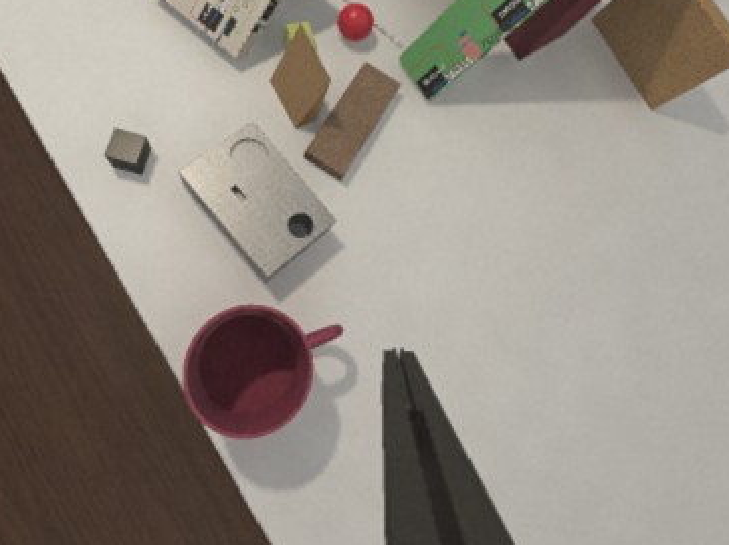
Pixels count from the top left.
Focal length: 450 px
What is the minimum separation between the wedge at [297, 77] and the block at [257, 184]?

approximately 0.044 metres

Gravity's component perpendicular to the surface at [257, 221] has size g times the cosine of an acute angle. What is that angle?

approximately 0 deg

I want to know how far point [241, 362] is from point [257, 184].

approximately 0.161 metres

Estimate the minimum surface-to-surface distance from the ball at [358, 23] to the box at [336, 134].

approximately 0.026 metres

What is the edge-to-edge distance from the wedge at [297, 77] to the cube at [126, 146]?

approximately 0.139 metres

